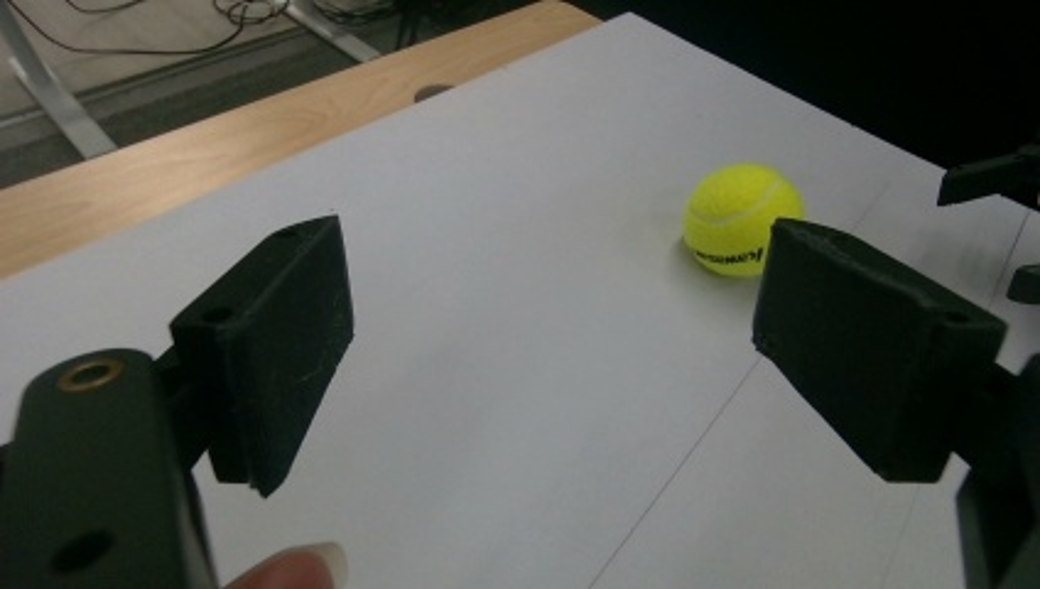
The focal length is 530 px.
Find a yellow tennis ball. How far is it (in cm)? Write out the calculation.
Pixel: (746, 195)
Edge pixels: (702, 263), (774, 170)
Size in pixels = sqrt((774 - 702)**2 + (263 - 170)**2) = 118 px
Physical size ~ 6.4 cm
Depth = focal length * physical size / size in pixels = 530 * 6.4 / 118 = 28.7 cm
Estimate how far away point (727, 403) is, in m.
0.274
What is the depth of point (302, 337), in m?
0.085
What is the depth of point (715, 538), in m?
0.229
